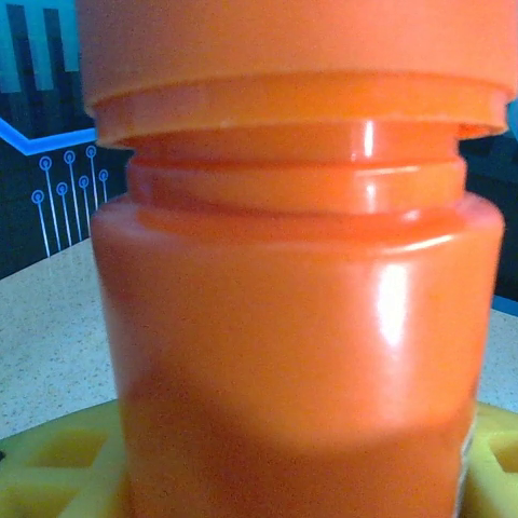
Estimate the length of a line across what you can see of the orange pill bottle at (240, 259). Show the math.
Physical size: about 5.3 cm
Endpoints: (95, 259), (498, 259)
Size in the image = 498 - 95 = 403 px
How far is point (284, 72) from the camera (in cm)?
4.3
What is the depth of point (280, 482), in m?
0.051
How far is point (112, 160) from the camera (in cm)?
62.3
